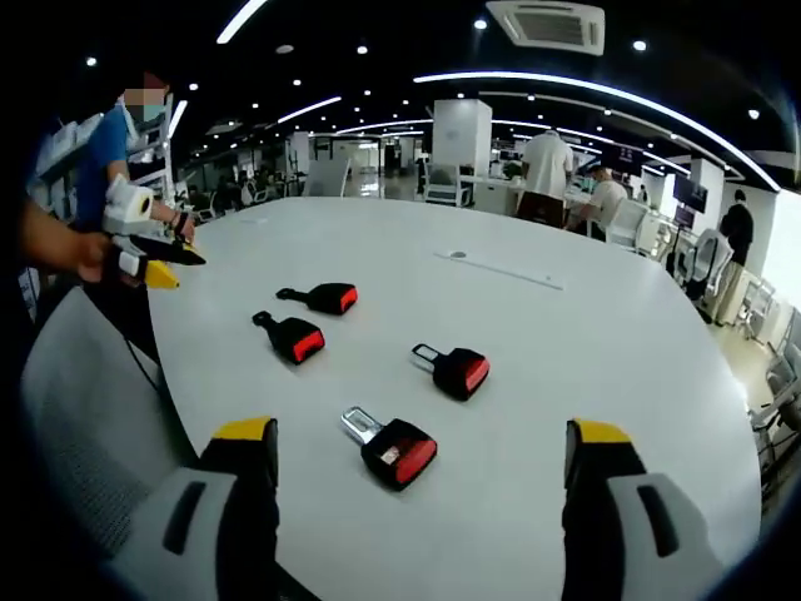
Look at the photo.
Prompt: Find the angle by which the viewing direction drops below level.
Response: around 31 degrees

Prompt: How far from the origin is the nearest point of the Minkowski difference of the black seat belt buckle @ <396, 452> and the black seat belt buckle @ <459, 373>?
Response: around 7cm

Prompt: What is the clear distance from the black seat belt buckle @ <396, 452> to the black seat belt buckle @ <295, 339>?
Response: around 10cm

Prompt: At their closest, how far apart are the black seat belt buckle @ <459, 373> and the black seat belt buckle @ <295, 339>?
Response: around 11cm

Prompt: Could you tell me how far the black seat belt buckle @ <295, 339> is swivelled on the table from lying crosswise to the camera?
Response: around 32 degrees

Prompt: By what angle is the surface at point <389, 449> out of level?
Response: around 8 degrees

